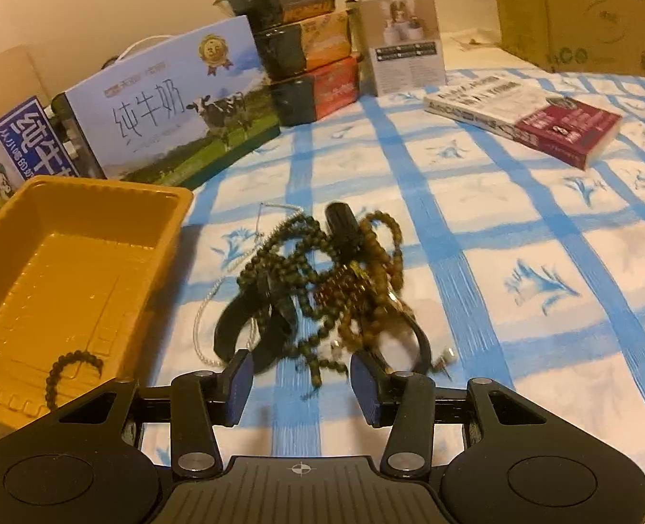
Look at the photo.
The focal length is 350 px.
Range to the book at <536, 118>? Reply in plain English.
Roughly 36.6 cm from the viewpoint.
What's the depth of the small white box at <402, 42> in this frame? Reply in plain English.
The small white box at <402, 42> sits about 50.5 cm away.
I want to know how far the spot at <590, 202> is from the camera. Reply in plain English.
Close to 26.5 cm.
